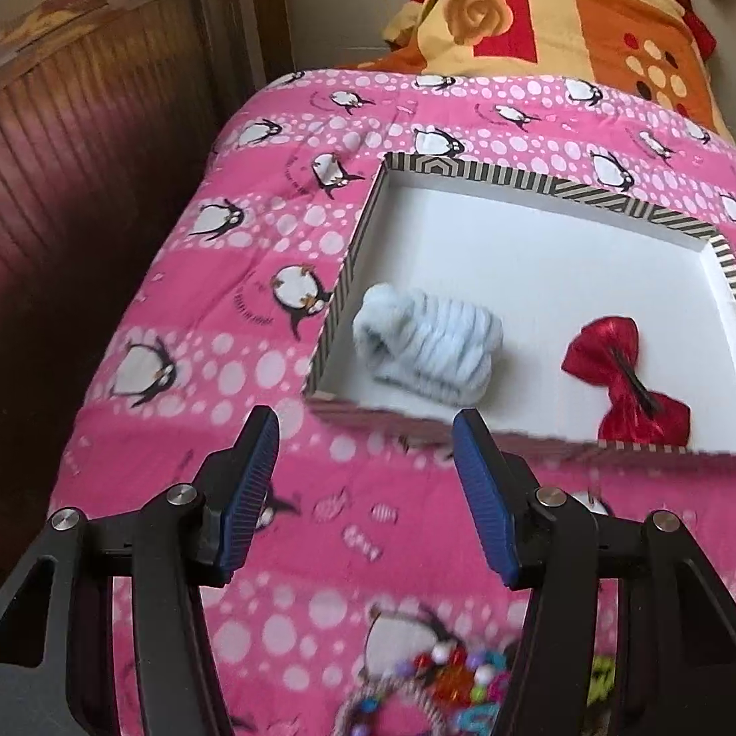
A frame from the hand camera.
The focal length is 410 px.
Q: If a push sent the pale blue fluffy scrunchie sliding away from the red bow hair clip, which direction would it head from the camera's viewpoint, left or right? Format: JSON
A: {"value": "left"}
Q: Which way, right or left in the camera's view, would the pale blue fluffy scrunchie move if kicked on the side turned away from the red bow hair clip? Format: JSON
A: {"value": "right"}
